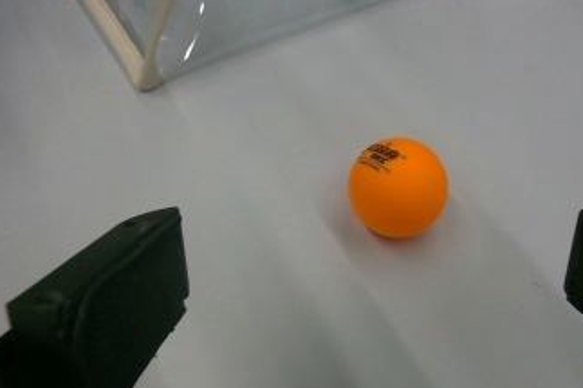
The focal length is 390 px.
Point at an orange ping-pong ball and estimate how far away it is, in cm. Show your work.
Pixel: (397, 186)
Edges: (397, 138), (397, 239)
Span in the image = 239 - 138 = 101 px
Actual span ~ 3.9 cm
Distance = focal length * actual span / span in the image = 390 * 3.9 / 101 = 15.1 cm
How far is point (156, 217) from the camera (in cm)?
7.9
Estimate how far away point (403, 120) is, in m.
0.20
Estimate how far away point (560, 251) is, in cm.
16.9
